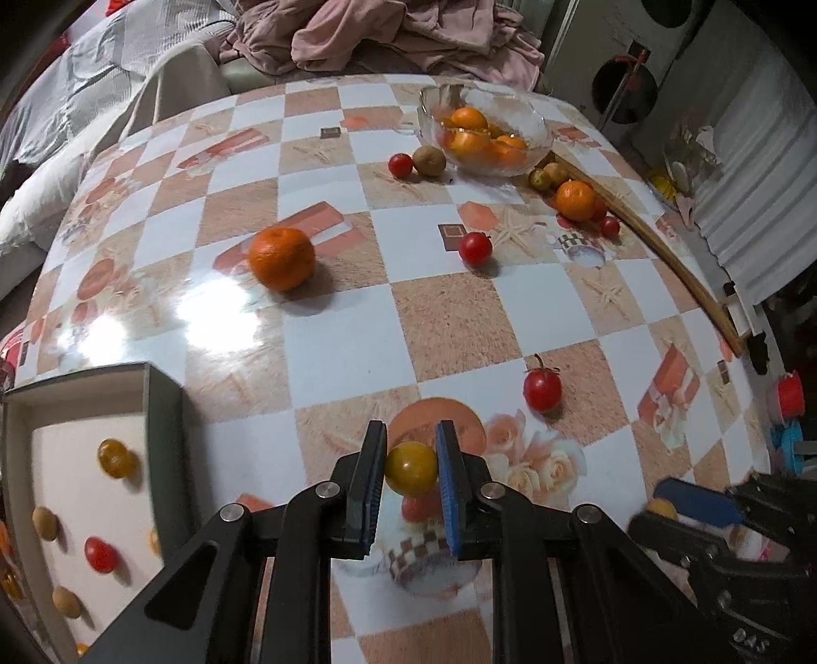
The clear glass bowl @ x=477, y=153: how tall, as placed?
4.4 centimeters
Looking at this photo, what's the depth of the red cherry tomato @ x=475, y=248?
18.8 centimeters
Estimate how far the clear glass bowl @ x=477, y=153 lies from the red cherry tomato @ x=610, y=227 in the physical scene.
13.6 centimeters
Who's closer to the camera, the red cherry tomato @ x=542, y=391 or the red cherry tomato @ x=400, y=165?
the red cherry tomato @ x=542, y=391
